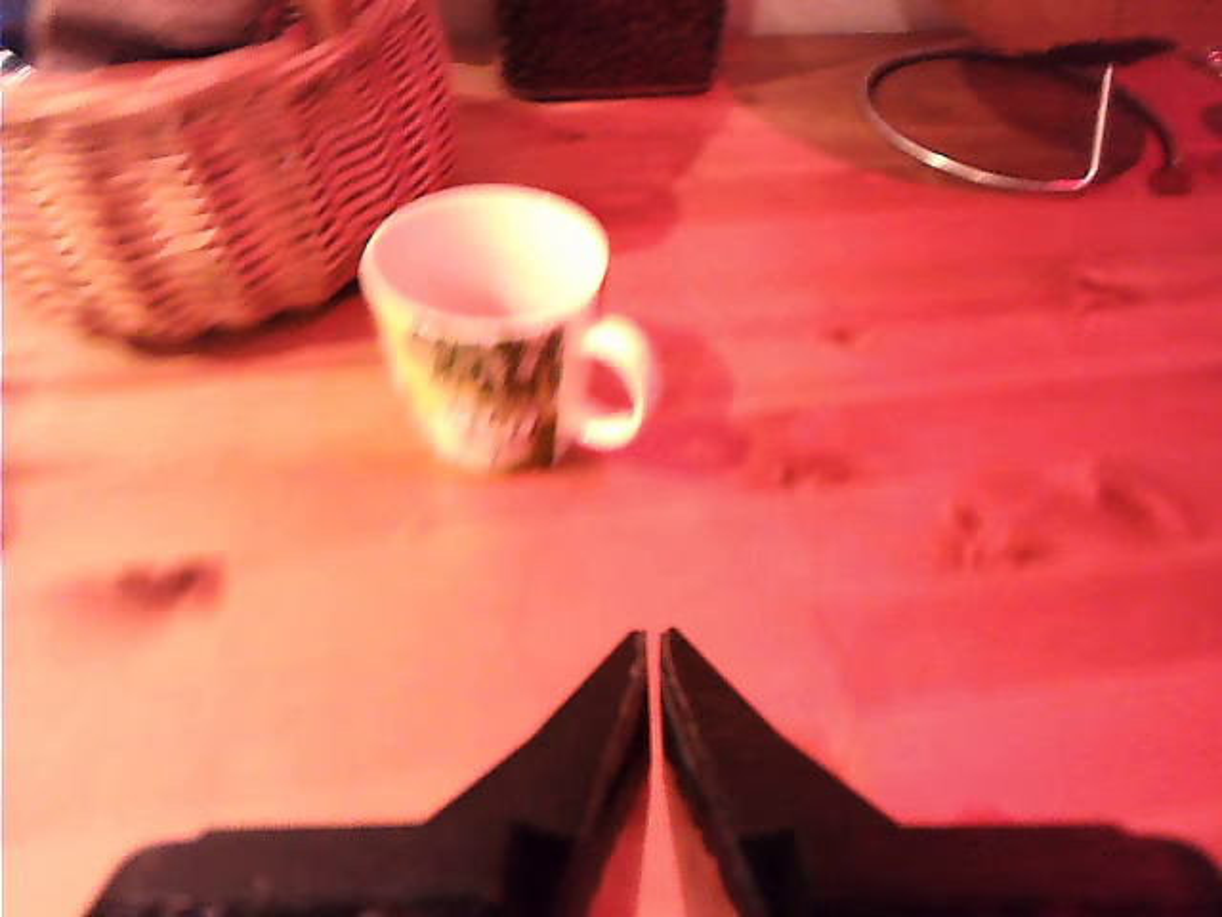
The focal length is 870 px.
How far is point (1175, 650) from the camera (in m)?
0.300
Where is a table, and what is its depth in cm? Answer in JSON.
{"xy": [917, 574], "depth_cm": 31.5}
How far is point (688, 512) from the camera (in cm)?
32.7
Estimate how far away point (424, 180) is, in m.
0.390
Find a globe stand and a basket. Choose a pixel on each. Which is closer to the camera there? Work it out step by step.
Globe stand: pixel (1011, 119), depth: about 55.2 cm
Basket: pixel (210, 172), depth: about 30.6 cm
Depths: 30.6 < 55.2
Closer to the camera: basket
